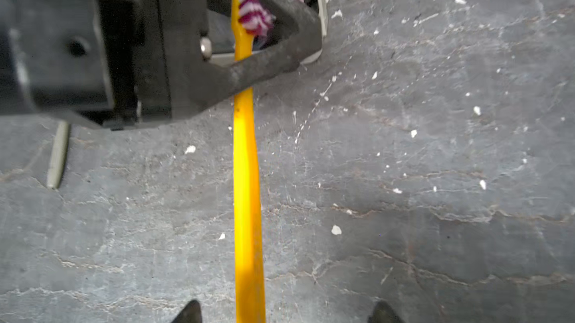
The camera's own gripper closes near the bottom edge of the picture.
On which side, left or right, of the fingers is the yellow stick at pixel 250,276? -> My answer: left.
